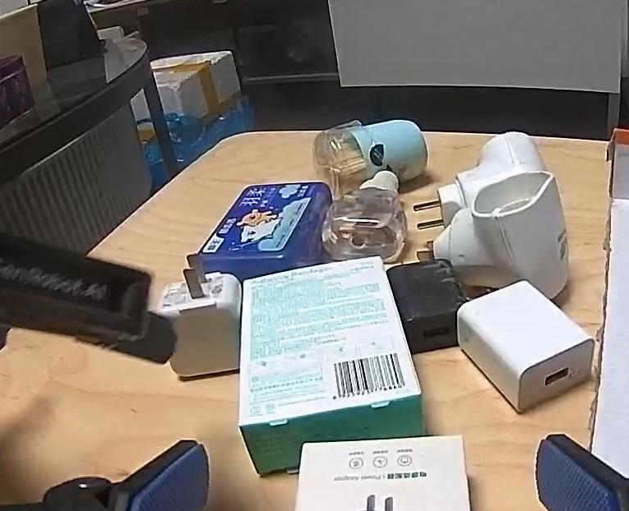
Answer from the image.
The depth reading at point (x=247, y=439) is 0.225 m.
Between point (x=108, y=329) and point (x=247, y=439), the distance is 0.083 m.
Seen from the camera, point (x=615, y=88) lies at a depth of 1.089 m.
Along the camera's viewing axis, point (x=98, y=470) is 0.253 m out.
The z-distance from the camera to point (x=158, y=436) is 0.265 m.
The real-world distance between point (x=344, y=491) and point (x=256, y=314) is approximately 0.105 m.
